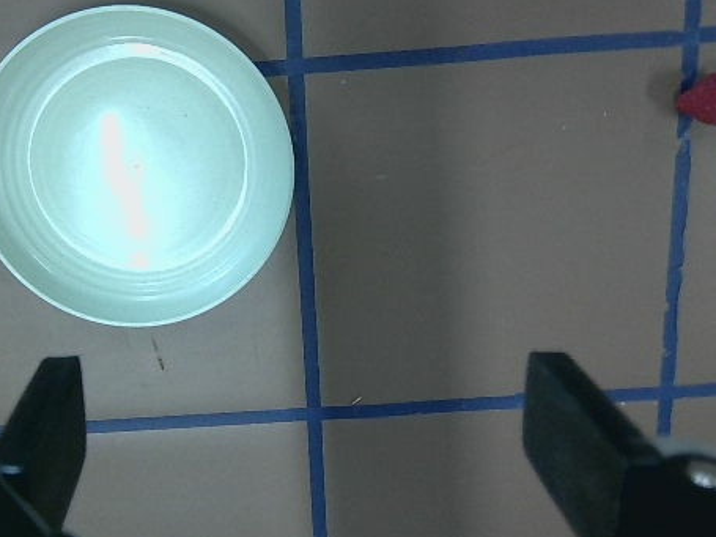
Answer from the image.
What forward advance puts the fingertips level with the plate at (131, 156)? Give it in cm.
30.0 centimeters ahead.

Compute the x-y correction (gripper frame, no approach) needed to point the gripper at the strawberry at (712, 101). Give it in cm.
Move 25.2 centimeters right and 3.5 centimeters up.

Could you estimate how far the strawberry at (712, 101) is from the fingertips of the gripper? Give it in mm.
The gap is 385 millimeters.

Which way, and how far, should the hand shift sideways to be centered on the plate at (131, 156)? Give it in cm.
Around 9.2 centimeters left.

